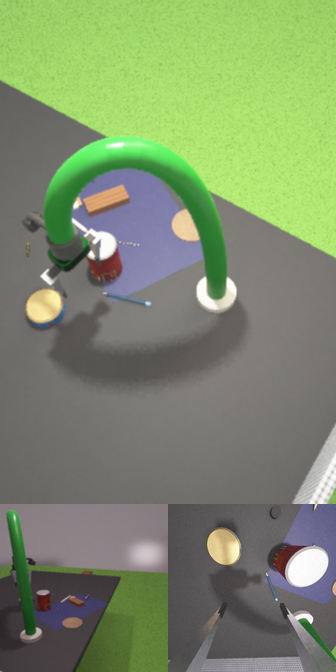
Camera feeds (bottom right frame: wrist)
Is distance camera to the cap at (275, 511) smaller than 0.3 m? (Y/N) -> Y.
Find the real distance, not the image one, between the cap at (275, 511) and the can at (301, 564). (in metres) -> 0.140
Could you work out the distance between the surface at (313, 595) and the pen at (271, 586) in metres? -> 0.166
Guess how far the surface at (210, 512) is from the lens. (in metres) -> 0.192
